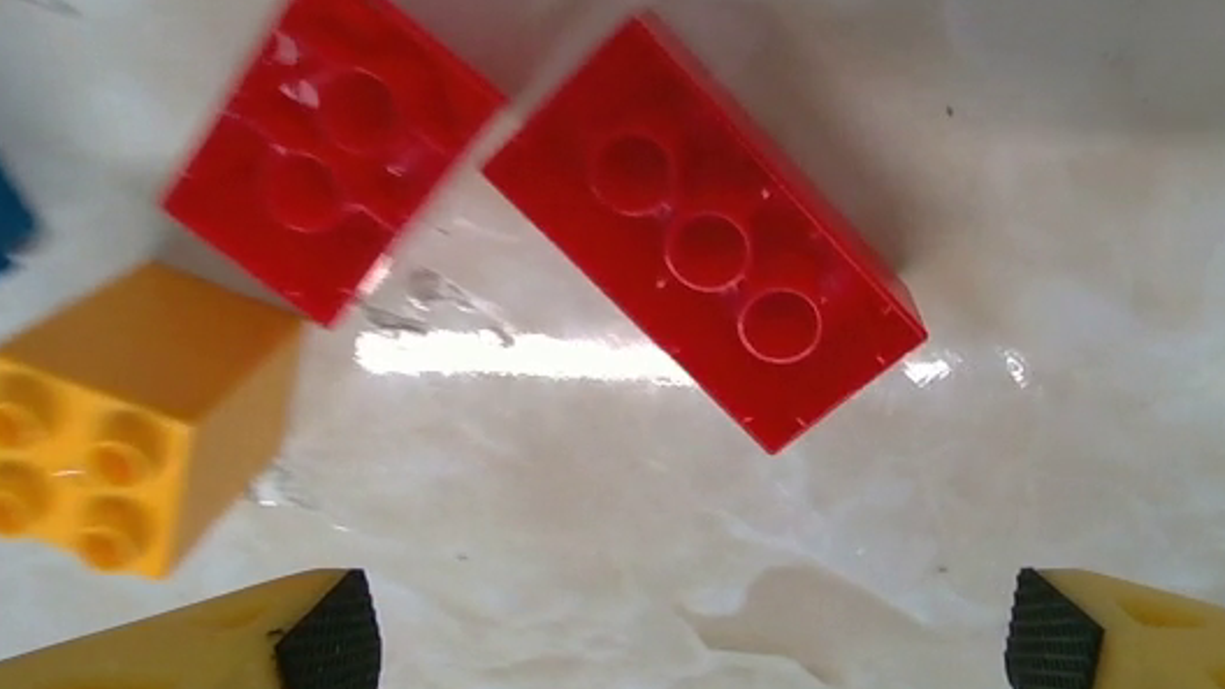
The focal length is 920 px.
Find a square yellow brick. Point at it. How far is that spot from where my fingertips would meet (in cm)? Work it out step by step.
Where the fingertips would meet: pixel (695, 614), depth ~ 9.3 cm
Square yellow brick: pixel (135, 409), depth ~ 13.1 cm
Forward = object depth - fingertip depth = 13.1 - 9.3 = 3.8 cm
Right of the fingertips ~ -8.1 cm
Down from the fingertips ~ -1.5 cm
Distance = sqrt(forward**2 + right**2 + down**2) = sqrt(3.8**2 + (-8.1)**2 + (-1.5)**2) = 9.1 cm
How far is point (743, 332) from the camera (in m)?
0.137
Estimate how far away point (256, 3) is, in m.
0.147
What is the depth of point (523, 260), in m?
0.160
